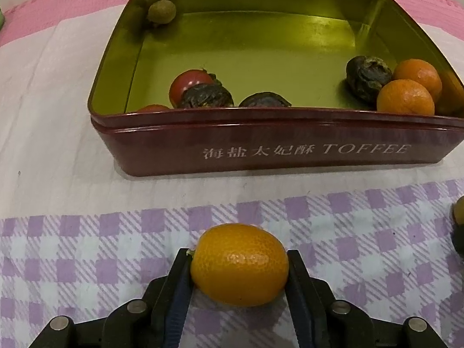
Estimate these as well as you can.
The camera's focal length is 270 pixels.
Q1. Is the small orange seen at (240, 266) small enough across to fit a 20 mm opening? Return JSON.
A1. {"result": false}

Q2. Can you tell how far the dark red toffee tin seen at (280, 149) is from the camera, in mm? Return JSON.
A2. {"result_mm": 132}

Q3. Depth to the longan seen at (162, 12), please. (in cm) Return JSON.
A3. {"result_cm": 19.3}

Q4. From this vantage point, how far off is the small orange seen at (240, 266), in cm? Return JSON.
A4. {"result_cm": 9.6}

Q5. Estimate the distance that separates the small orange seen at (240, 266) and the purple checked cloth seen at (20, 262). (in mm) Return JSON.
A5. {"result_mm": 135}

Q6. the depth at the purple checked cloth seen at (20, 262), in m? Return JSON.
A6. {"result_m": 0.117}

